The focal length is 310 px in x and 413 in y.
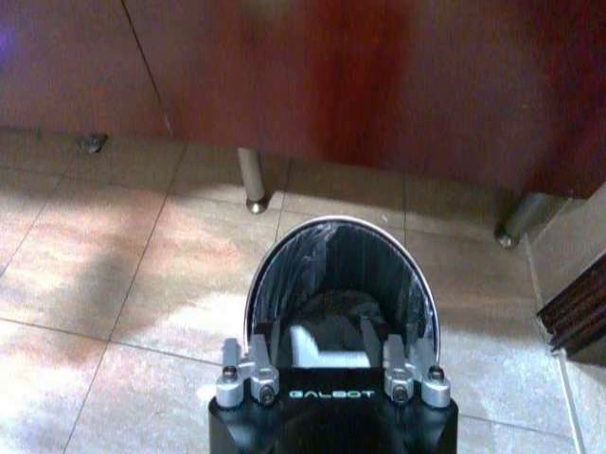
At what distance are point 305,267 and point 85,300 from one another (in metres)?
0.550

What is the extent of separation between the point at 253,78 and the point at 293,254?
21.9cm

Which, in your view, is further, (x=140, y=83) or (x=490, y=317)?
(x=490, y=317)

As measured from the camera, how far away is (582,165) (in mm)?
479

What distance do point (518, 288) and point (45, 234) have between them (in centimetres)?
112.6

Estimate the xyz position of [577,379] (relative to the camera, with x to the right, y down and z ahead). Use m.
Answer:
(0.513, 0.206, 0.572)

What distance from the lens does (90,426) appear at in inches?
22.79

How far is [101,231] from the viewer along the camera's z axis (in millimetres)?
767

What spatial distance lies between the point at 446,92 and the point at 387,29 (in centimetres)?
11.5

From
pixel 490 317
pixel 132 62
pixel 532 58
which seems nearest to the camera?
pixel 532 58

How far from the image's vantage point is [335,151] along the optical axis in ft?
1.823

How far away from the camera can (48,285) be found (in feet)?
2.317

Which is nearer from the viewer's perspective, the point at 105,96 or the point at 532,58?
the point at 532,58

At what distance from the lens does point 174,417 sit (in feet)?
1.913

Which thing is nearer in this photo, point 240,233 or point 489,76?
point 489,76

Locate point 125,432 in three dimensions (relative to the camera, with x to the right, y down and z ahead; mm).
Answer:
(-336, 280, 573)

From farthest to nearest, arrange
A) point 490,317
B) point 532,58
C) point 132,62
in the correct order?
1. point 490,317
2. point 132,62
3. point 532,58

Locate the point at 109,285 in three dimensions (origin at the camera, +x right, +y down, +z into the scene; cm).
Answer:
(-45.1, 8.9, 70.6)

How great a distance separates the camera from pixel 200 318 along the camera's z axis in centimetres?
66.7

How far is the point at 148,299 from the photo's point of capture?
2.260 feet

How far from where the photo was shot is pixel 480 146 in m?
0.490

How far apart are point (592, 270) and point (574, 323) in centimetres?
9.0

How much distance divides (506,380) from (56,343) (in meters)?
0.920
